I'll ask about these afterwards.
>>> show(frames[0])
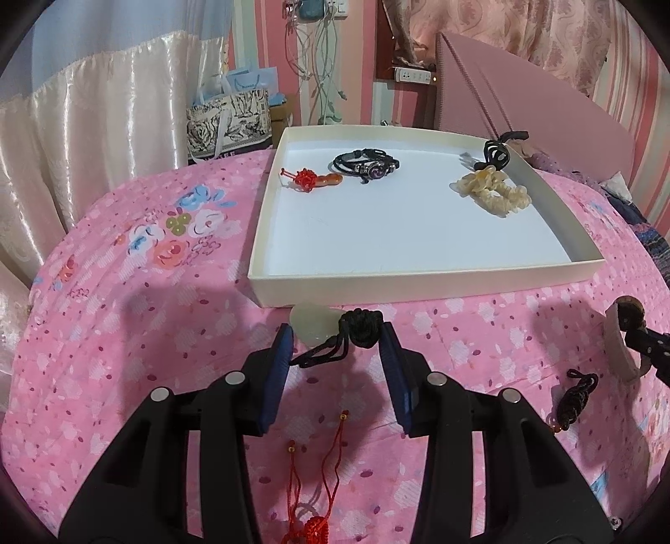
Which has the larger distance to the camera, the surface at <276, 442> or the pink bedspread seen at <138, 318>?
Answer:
The pink bedspread seen at <138, 318>.
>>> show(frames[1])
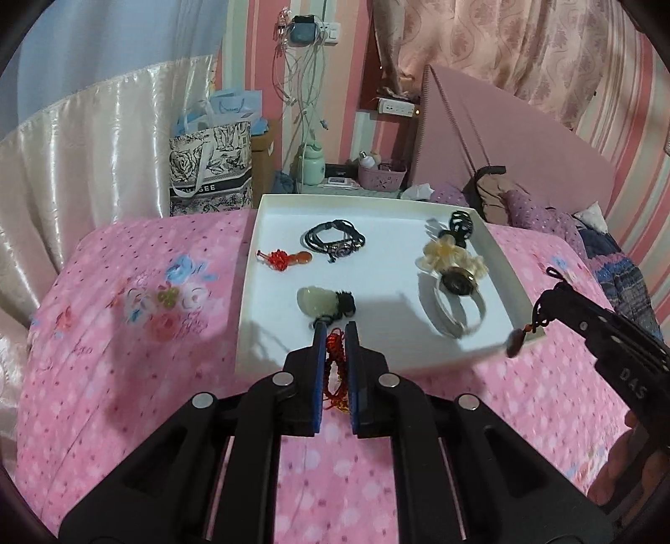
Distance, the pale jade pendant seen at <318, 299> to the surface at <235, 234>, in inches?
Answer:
About 5.8 inches.
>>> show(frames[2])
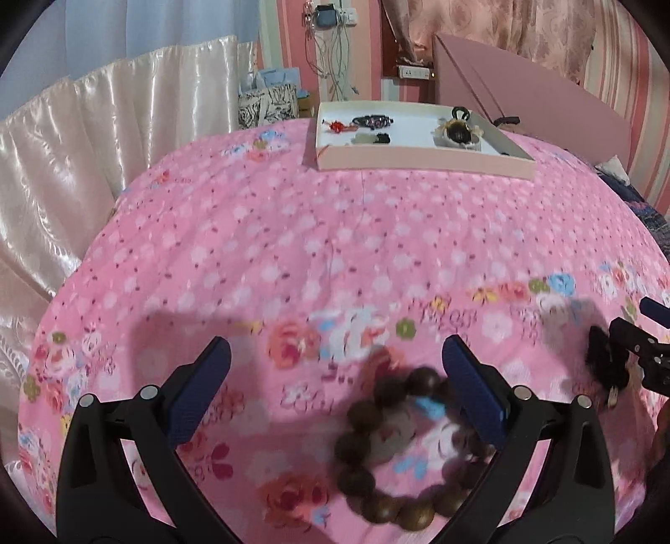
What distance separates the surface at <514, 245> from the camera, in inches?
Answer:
About 8.2 inches.
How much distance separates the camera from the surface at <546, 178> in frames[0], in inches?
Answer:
About 12.3 inches.
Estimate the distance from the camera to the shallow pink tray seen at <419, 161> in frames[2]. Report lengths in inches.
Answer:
About 11.7 inches.
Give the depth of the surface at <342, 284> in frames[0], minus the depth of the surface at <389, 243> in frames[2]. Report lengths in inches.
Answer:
-2.6 inches.
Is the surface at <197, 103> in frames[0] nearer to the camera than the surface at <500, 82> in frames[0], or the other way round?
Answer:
The surface at <197, 103> in frames[0].
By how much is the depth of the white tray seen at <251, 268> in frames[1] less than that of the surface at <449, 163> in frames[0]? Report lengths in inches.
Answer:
1.6 inches.
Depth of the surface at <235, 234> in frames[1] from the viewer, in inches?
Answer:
About 12.4 inches.
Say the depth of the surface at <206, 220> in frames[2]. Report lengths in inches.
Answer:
About 9.5 inches.
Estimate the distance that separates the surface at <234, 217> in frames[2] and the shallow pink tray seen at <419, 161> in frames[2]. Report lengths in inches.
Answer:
About 9.1 inches.
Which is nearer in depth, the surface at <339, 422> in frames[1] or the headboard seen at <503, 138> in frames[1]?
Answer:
The surface at <339, 422> in frames[1].
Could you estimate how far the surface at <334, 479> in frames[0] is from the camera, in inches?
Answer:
About 3.9 inches.
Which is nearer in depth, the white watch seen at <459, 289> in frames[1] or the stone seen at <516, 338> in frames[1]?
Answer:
The stone.
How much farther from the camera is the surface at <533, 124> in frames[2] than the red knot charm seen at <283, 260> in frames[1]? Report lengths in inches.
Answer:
25.1 inches.
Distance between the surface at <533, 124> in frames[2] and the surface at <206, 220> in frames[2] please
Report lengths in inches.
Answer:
About 61.1 inches.
